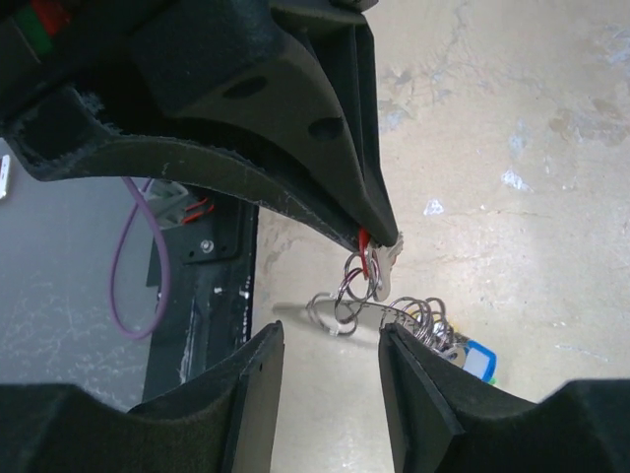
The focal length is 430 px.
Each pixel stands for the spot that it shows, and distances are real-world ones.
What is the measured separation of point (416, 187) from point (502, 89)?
0.408ft

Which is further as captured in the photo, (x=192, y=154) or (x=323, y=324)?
(x=323, y=324)

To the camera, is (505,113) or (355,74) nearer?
(355,74)

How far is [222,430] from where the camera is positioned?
2.66 inches

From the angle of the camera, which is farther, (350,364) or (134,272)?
(134,272)

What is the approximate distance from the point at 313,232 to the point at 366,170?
27.4 centimetres

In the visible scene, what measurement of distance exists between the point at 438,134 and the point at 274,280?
0.690 feet

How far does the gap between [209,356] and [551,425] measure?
0.40 meters

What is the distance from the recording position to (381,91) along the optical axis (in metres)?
0.45

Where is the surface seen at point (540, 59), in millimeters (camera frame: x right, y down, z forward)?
(210, -165, 386)

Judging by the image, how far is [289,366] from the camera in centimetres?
37.7

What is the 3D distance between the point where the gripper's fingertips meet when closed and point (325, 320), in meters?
0.23

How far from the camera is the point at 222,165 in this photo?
104 millimetres

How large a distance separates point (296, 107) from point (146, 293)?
0.43 m

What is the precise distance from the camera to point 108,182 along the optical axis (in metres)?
0.57

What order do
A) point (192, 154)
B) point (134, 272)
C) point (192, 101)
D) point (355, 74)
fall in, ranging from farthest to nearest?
1. point (134, 272)
2. point (355, 74)
3. point (192, 154)
4. point (192, 101)

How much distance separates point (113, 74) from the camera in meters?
0.08

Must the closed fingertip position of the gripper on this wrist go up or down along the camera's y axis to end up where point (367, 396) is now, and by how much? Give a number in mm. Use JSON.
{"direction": "down", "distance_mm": 100}

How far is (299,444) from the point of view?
1.140 ft

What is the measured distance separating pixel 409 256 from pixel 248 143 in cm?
28.2

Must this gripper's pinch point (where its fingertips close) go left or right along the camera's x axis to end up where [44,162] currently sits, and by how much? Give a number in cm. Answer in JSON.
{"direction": "left", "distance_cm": 5.4}

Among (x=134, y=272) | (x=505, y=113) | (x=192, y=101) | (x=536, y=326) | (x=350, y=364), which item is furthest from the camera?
(x=134, y=272)

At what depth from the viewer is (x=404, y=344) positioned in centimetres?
11.3

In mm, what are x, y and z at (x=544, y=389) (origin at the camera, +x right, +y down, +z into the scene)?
(162, 108, 289)

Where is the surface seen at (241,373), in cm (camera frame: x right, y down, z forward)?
(-1.6, 3.0, 9.3)

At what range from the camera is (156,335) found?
44.1 cm

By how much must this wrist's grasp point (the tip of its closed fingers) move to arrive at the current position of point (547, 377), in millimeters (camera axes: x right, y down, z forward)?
(158, 72, 143)
